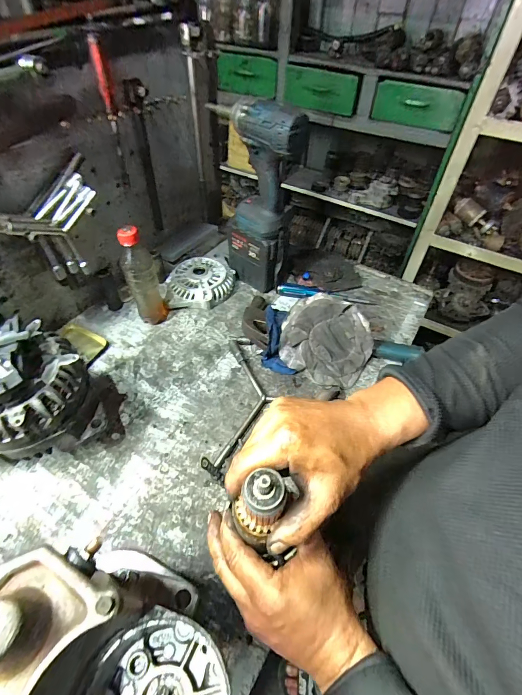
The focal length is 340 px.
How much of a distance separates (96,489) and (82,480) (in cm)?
2.6

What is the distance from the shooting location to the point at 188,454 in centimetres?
50.0

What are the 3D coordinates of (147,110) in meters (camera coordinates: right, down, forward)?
(-0.195, -0.408, 0.586)

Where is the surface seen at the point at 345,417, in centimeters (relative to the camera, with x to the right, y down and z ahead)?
(7.1, 5.9, 28.7)

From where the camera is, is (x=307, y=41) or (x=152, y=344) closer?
(x=152, y=344)

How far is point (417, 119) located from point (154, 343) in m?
1.11

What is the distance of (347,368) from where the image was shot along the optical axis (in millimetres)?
585

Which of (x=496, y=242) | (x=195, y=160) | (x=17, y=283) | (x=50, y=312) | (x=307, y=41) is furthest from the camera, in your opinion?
(x=307, y=41)

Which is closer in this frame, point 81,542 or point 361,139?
point 81,542

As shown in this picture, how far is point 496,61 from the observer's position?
0.77 meters

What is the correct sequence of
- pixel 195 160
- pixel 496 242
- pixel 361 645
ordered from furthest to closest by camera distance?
pixel 496 242, pixel 195 160, pixel 361 645

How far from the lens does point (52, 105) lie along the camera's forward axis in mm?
460

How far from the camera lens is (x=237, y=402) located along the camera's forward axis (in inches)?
21.97

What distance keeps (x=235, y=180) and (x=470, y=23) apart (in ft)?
3.28

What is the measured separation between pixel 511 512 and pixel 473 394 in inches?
4.27

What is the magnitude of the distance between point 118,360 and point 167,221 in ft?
1.10

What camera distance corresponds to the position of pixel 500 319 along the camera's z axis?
345 mm

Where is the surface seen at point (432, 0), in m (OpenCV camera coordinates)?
(0.594, -1.205, 1.182)

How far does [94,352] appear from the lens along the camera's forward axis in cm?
61.3

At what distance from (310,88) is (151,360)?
1.15 meters

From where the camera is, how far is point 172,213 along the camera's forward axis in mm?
755

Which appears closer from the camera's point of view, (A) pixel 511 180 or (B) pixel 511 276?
(A) pixel 511 180

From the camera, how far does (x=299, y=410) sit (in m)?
0.28
